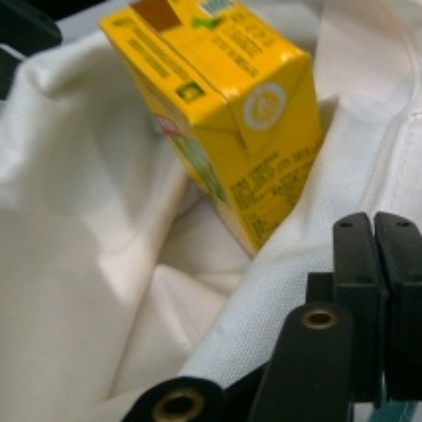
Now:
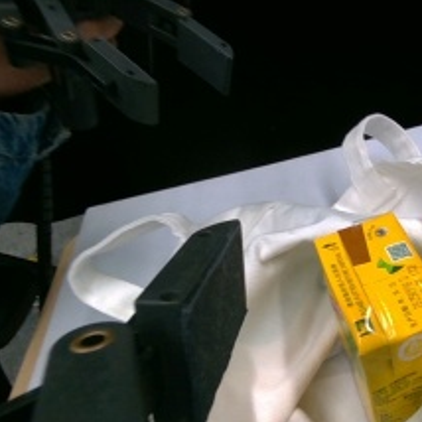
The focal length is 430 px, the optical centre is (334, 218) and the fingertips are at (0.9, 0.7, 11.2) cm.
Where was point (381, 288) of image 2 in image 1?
[202, 47]
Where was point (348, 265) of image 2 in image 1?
[151, 35]
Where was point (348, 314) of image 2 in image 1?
[164, 85]
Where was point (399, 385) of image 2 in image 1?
[262, 174]
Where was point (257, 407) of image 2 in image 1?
[108, 276]
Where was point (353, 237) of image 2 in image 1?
[152, 6]
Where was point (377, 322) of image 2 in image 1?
[206, 82]
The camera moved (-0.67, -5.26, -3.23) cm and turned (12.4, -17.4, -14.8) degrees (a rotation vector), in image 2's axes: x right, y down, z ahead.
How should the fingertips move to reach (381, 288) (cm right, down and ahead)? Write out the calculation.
Same point in image 1: (202, 47)
Lens distortion: small
Without the rotation = (202, 47) rotated by (-12.4, 17.4, 14.8) degrees = (371, 142)
Shift in y = 142 - 288 = -146 px
Pixels from centre = 142 - 218 = -76 px
Depth = (focal length × move down - pixels from centre × move ahead) / shift = (430 × (-5.26) - (-76) × (-3.23)) / (-146) = (-2261.8 - 245.48) / (-146) = -2507.28 / (-146) = 17.2 cm
Right of the camera = (x - centre x) × depth / focal length = (381 - 334) × 17.2 / 430 = 1.9 cm
Down from the camera = (y - centre y) × depth / focal length = (288 - 218) × 17.2 / 430 = 2.8 cm
Offset = (right, down, depth) - fingertips = (1.9, 2.8, 17.2) - (0.9, 0.7, 11.2) = (1.0, 2.1, 6.0) cm
Between the fingers? no
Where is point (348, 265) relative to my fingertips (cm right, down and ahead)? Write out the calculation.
Same point in image 1: (151, 35)
Lens distortion: small
Without the rotation = (151, 35) rotated by (-12.4, 17.4, 14.8) degrees = (332, 125)
Shift in y = 125 - 265 = -140 px
Pixels from centre = 125 - 218 = -93 px
Depth = (focal length × move down - pixels from centre × move ahead) / shift = (430 × (-5.26) - (-93) × (-3.23)) / (-140) = (-2261.8 - 300.39) / (-140) = -2562.19 / (-140) = 18.3 cm
Right of the camera = (x - centre x) × depth / focal length = (348 - 334) × 18.3 / 430 = 0.6 cm
Down from the camera = (y - centre y) × depth / focal length = (265 - 218) × 18.3 / 430 = 2.0 cm
Offset = (right, down, depth) - fingertips = (0.6, 2.0, 18.3) - (0.9, 0.7, 11.2) = (-0.3, 1.3, 7.1) cm
Between the fingers? no
